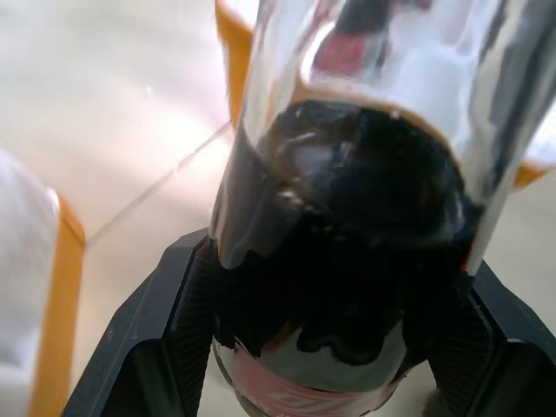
So is the point at column 59, row 211 further from the camera than 100 mm, would you say? -> Yes
At what distance from the camera does the point at column 383, row 374 appear? -> 66 mm
What is the Euclidean distance between the point at column 109, row 231 and the point at column 74, row 304? -> 47 mm
From this vantage point, how far off is the point at column 23, row 261? -> 144 mm
How far are the point at column 23, row 261 and the point at column 59, row 211 from each other? -> 40 mm
